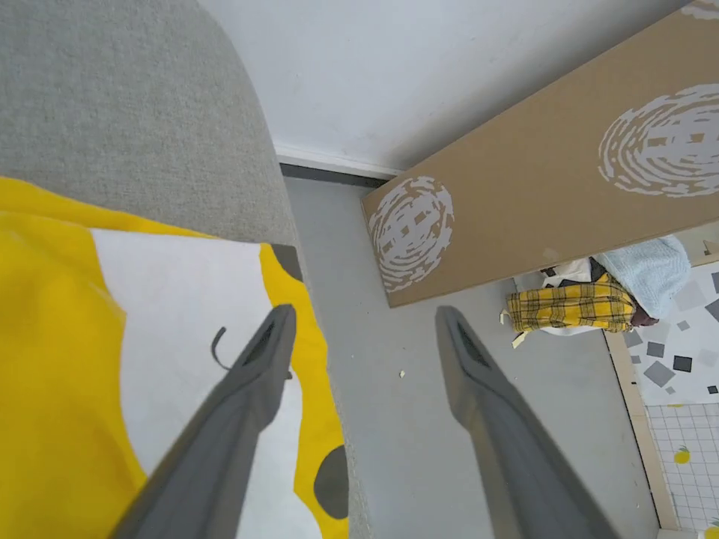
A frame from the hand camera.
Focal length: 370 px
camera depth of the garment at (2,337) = 0.099 meters
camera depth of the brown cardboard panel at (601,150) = 0.441 meters
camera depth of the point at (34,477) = 0.093 meters
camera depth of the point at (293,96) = 0.472 meters
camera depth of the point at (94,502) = 0.100 meters
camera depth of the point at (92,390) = 0.109 meters
